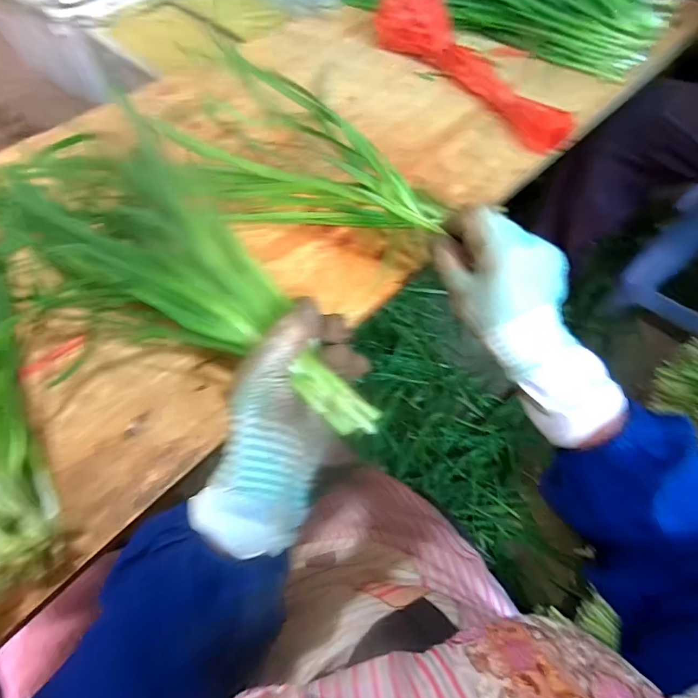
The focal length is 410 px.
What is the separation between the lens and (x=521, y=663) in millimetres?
223

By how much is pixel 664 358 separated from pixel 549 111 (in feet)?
3.15

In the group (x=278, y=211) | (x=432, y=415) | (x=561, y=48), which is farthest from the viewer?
(x=432, y=415)

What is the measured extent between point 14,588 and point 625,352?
53.32 inches

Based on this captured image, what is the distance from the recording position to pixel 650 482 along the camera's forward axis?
0.26 meters

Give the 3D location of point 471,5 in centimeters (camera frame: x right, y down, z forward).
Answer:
(18.7, -52.7, 61.1)

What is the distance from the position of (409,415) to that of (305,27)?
76.0 centimetres

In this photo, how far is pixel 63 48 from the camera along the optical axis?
144.9cm

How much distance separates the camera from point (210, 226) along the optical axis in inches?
11.89

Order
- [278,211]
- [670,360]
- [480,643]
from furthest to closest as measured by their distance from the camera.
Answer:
[670,360] > [278,211] > [480,643]

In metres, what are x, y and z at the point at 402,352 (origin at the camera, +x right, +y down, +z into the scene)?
(0.135, 0.007, 1.040)

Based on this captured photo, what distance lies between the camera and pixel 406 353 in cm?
103.5

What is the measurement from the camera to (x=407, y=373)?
3.303 ft

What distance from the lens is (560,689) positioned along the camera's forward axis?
211mm

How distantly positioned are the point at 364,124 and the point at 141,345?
1.251ft

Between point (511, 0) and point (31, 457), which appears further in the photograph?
point (511, 0)

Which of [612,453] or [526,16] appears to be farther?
[526,16]

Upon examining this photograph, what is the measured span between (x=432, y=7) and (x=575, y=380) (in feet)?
1.79

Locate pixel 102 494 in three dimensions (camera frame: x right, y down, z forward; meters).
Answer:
(-0.178, 0.104, 0.302)

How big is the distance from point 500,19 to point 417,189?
378 mm

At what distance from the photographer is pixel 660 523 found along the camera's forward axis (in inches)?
9.99

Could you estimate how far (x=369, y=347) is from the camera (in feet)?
3.33

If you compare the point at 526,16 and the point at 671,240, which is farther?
the point at 671,240
